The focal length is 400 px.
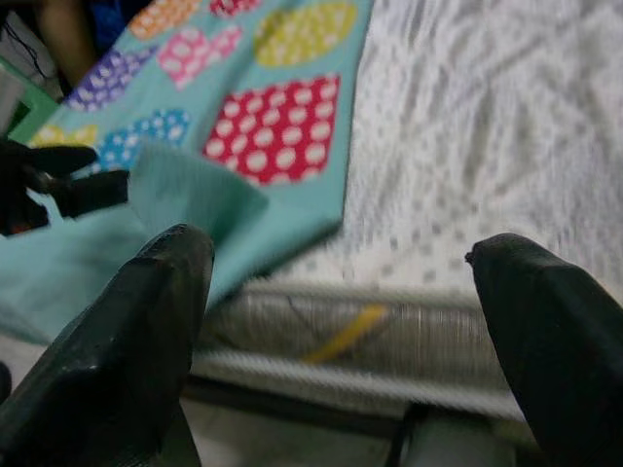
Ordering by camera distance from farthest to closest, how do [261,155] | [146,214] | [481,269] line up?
1. [261,155]
2. [146,214]
3. [481,269]

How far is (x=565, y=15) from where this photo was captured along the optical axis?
253mm

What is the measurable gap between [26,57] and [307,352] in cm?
107.3

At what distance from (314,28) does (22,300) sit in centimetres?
31.4

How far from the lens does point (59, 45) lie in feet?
2.682

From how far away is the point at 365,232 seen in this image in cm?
20.1

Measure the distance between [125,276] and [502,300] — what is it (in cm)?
7.7

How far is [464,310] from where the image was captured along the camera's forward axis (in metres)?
0.177

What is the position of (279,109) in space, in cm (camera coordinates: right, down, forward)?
(-2.5, -8.9, 28.7)

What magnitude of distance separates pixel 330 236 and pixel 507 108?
0.402 ft

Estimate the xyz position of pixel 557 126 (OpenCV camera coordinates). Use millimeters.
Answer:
(124, -54, 202)

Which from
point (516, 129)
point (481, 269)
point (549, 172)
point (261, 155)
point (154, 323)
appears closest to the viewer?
point (154, 323)

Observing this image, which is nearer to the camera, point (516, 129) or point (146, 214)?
point (516, 129)

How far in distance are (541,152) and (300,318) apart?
0.149 meters

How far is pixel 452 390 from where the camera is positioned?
8.06 inches

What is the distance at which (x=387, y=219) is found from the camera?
0.201m

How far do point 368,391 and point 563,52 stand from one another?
228 millimetres

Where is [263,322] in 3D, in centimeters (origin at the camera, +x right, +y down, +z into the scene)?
(-3.0, 5.2, 22.9)

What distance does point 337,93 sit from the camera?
27.9 cm

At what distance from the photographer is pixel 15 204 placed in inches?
8.73

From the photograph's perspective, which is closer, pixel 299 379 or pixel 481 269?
pixel 481 269

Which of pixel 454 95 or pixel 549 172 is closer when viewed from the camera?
pixel 549 172

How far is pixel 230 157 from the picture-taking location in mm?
272
